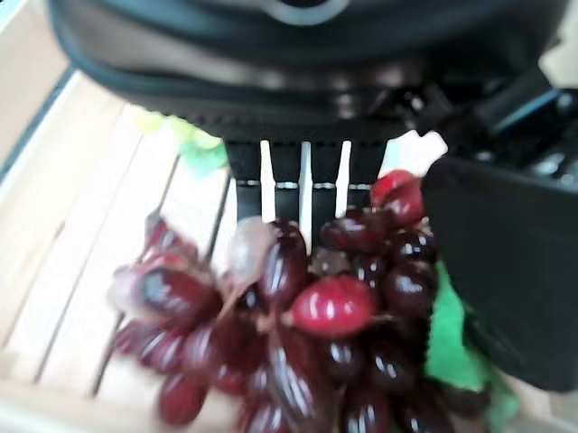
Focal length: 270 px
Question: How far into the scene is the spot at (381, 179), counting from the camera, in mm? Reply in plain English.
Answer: Along the camera's viewing axis, the spot at (381, 179) is 128 millimetres out.

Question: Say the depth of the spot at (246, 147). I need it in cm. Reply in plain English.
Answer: The distance between the lens and the spot at (246, 147) is 10.6 centimetres.

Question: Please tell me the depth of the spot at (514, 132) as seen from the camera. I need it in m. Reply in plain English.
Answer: The distance between the lens and the spot at (514, 132) is 0.054 metres.

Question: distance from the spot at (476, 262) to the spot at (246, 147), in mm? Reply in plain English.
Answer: The Euclidean distance from the spot at (476, 262) to the spot at (246, 147) measures 85 millimetres.

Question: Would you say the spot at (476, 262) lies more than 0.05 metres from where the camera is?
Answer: Yep

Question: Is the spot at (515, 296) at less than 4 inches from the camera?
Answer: Yep

